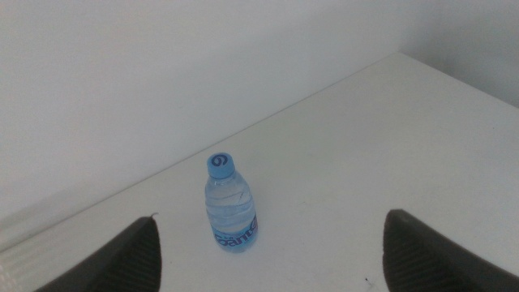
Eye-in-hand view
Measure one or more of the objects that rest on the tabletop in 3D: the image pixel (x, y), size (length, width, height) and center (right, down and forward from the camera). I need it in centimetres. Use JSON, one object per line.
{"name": "blue plastic water bottle", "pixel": [229, 200], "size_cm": [5.2, 4.2, 16.8], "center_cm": [-3.5, 8.8, 48.1]}

